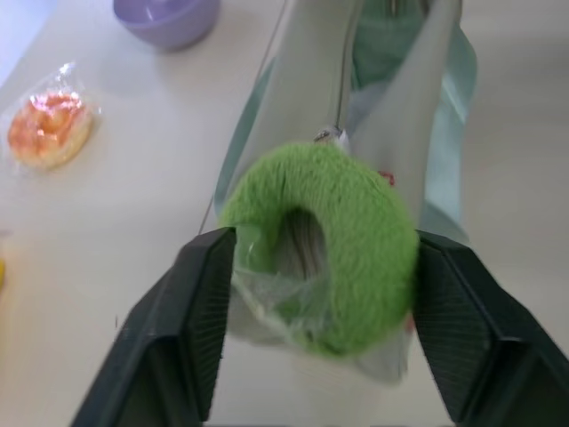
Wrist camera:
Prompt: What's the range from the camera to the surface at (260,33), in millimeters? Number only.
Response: 423

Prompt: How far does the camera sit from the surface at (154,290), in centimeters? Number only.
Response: 7

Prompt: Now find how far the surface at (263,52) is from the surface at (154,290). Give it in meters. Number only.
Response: 0.39

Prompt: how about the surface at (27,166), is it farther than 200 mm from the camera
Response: yes

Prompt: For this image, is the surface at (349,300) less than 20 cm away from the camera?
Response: yes

